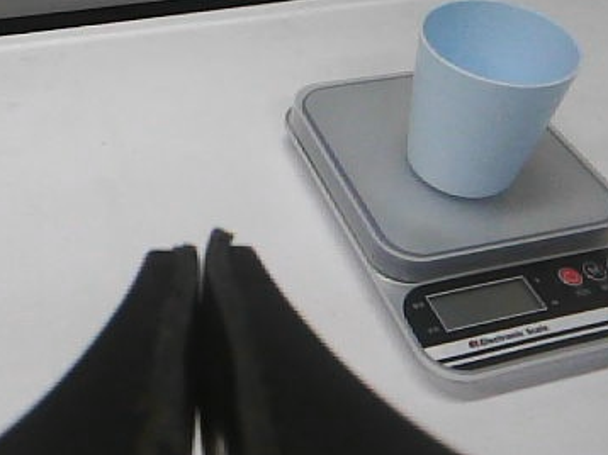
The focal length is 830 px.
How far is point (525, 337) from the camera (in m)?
0.388
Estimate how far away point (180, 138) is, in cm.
52.1
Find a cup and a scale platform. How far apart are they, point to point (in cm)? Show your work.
Cup: at (496, 63), depth ≈ 44.2 cm
Scale platform: at (530, 275), depth ≈ 41.7 cm
Offset across the image ≈ 10.7 cm
Depth offset = 44.2 - 41.7 = 2.5 cm
Total distance = sqrt(offset across the image^2 + depth offset^2) = sqrt(10.7^2 + 2.5^2) = 11.0 cm
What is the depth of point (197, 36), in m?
0.614
